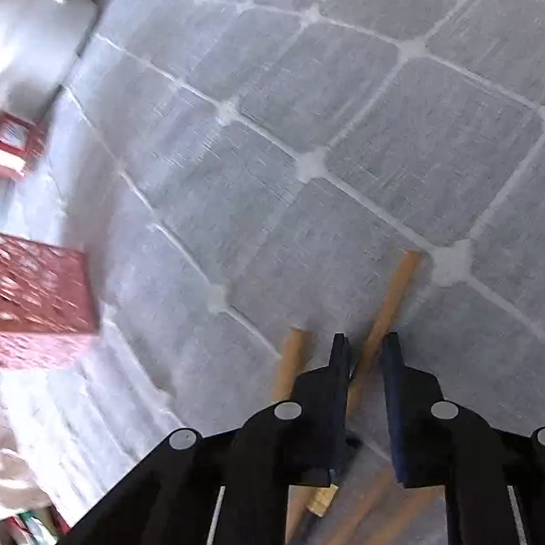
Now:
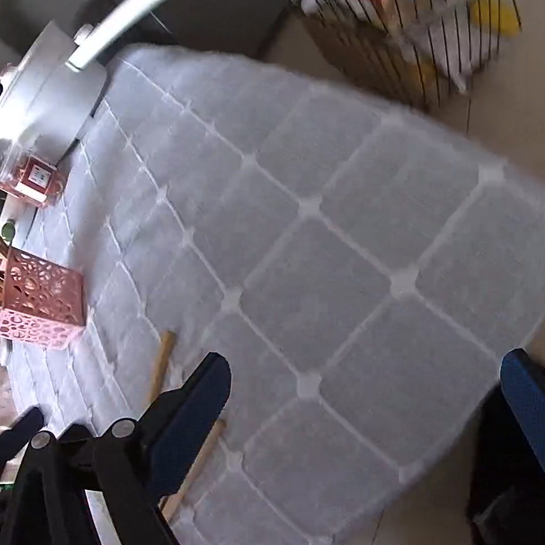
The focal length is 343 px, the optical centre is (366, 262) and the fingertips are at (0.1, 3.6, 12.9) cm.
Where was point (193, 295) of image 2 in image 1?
[346, 262]
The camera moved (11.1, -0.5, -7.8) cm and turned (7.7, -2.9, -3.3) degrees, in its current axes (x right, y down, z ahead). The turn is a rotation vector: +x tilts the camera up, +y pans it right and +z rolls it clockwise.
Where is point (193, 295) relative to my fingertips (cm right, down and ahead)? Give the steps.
Match in image 1: (346, 262)
Lens distortion: too large to triangulate
Estimated depth ≈ 20.4 cm
Right of the camera ≈ -11.4 cm
Down from the camera ≈ 2.2 cm
From the fingertips = (right, down, depth) - fingertips = (-11.4, 2.2, 20.4) - (0.1, 3.6, 12.9) = (-11.5, -1.4, 7.5) cm
If I closed now, would that point be between the fingertips? no
